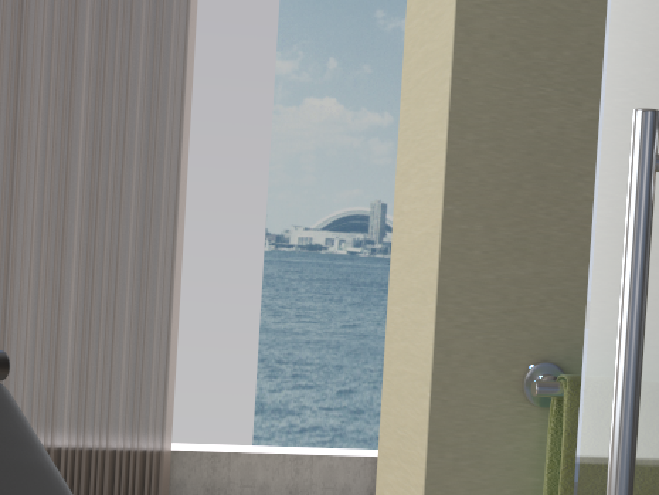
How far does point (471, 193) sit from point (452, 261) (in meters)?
0.07

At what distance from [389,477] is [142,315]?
355cm

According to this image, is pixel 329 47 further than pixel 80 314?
Yes

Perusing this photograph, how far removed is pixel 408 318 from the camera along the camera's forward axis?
1.32m

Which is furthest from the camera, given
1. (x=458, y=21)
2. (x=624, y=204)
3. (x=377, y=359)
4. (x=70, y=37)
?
(x=377, y=359)

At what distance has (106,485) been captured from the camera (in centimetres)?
479

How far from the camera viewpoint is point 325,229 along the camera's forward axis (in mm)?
35652

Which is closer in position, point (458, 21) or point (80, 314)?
point (458, 21)

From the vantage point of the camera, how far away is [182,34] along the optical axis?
4.85 meters

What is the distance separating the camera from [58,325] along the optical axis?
4757 mm

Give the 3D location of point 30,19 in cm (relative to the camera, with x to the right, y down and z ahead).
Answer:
(-112, -85, 475)

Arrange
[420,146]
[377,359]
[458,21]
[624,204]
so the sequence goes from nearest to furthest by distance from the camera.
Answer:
[624,204], [458,21], [420,146], [377,359]

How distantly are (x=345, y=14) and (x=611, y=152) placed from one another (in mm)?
35321

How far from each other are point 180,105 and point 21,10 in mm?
681

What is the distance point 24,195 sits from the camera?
4.73 m

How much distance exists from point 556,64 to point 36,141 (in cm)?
378

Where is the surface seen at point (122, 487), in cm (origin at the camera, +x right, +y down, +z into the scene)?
(-80, 92, 481)

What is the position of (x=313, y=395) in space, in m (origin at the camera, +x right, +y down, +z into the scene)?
(-0.44, 4.20, 35.63)

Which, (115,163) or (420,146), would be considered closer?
(420,146)

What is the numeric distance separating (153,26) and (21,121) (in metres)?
0.62

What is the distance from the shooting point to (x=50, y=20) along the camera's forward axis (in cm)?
476

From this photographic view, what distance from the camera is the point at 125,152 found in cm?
480

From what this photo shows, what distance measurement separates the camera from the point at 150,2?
482 centimetres
